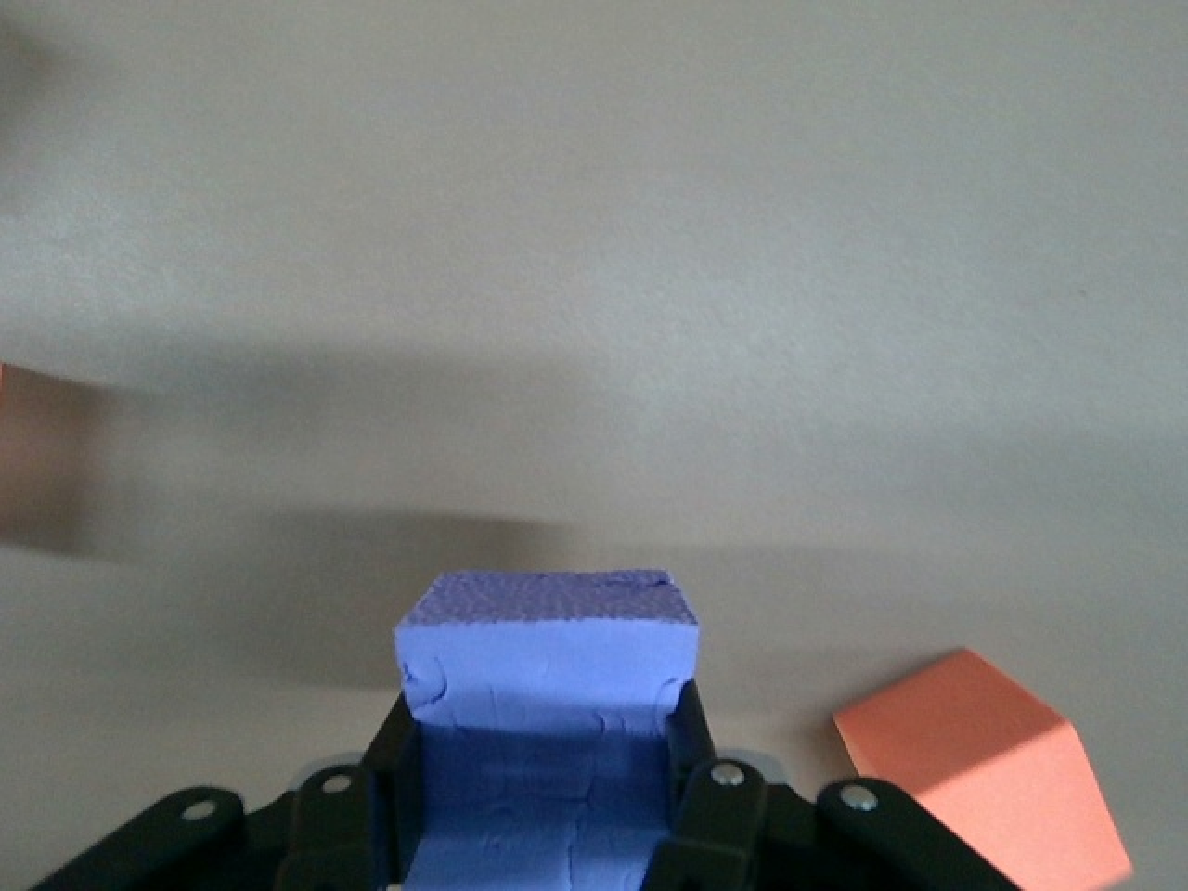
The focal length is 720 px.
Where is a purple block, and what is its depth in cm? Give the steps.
Pixel: (542, 676)
Endpoints: (423, 732), (662, 729)
Size in pixels = √((662 - 423)² + (732 - 729)²) = 239 px
Actual size ≈ 4.5 cm
Depth = focal length × actual size / size in pixels = 720 × 4.5 / 239 = 13.6 cm
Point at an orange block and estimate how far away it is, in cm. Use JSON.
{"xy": [988, 756], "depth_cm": 22.9}
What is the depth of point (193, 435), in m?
0.253
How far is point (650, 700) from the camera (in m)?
0.135
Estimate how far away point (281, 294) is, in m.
0.249
